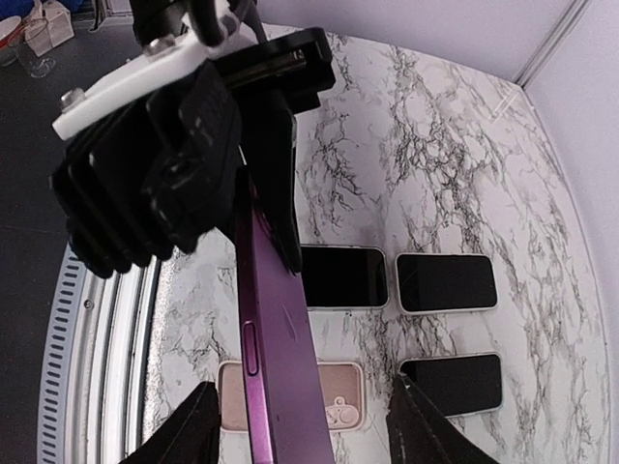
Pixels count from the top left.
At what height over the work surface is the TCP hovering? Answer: Roughly 25.0 cm
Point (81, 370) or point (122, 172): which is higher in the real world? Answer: Point (122, 172)
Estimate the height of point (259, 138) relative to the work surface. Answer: Roughly 25.7 cm
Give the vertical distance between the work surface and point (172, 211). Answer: Roughly 31.0 cm
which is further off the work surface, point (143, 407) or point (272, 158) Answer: Point (272, 158)
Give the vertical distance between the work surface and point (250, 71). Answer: Roughly 27.7 cm
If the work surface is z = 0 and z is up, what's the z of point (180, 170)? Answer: Roughly 31.3 cm
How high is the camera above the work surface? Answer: Roughly 35.6 cm
